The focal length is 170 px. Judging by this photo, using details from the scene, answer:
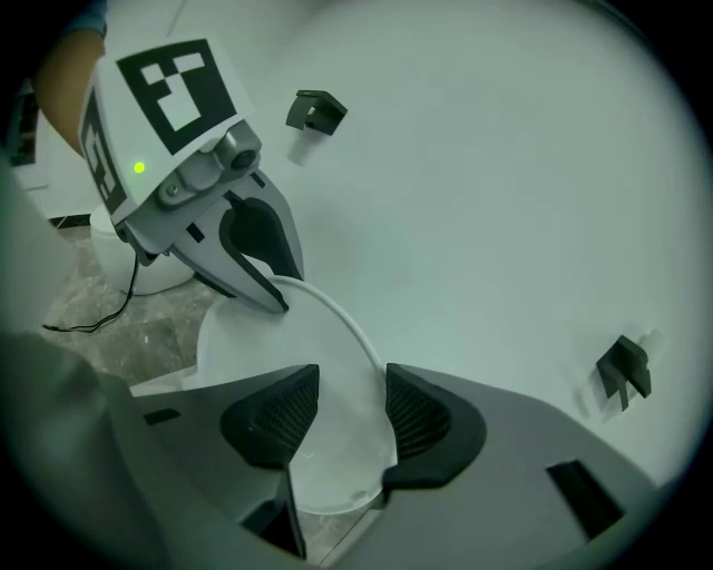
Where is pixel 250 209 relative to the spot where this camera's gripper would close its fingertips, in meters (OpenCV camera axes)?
(-0.078, -0.112, 0.011)

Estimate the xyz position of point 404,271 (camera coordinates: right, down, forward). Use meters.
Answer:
(0.117, -0.027, 0.393)

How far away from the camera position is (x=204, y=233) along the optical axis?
3.17 inches

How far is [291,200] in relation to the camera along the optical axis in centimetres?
56.4

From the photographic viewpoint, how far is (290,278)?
14.5 centimetres

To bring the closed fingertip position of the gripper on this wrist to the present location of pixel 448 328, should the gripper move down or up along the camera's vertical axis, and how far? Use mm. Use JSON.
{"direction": "down", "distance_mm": 55}

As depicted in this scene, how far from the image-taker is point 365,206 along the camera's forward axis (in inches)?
16.52

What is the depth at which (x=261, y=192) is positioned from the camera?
0.118 metres

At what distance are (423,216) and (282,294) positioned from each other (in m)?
0.339

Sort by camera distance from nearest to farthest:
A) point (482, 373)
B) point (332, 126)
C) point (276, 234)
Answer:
point (276, 234)
point (482, 373)
point (332, 126)

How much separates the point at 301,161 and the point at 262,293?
0.602m

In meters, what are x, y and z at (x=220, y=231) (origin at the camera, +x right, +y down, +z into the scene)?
(-0.087, -0.033, 0.089)

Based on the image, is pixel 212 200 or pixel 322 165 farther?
pixel 322 165

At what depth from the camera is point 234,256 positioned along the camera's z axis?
0.321 ft

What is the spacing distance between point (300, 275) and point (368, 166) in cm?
39.4

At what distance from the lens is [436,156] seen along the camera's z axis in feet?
1.005

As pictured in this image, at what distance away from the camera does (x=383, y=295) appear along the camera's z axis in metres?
0.432

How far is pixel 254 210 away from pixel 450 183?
37.4 centimetres

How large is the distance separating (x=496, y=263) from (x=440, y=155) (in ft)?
0.868

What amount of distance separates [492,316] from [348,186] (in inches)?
19.12

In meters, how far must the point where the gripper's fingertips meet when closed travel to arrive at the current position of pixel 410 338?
0.347

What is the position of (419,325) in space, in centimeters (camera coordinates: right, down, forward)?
(15.5, 10.6, 39.1)

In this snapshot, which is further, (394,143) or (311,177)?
(311,177)

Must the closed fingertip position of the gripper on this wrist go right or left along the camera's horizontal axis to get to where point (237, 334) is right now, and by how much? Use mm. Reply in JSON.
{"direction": "left", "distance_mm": 100}

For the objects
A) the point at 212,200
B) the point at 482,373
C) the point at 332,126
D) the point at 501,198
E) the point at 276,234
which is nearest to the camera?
the point at 212,200

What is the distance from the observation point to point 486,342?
1.017 feet
